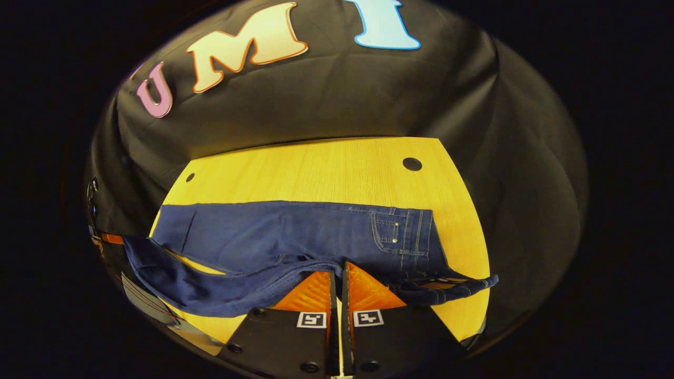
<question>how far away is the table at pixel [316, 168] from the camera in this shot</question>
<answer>0.469 m</answer>
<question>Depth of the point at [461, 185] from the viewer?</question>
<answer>0.384 m</answer>
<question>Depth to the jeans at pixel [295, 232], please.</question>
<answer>0.339 m</answer>
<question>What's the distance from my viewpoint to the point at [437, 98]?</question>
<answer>0.369 m</answer>
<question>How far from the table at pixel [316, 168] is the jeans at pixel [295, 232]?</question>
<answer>0.216 m</answer>
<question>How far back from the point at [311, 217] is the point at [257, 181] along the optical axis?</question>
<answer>0.094 m</answer>
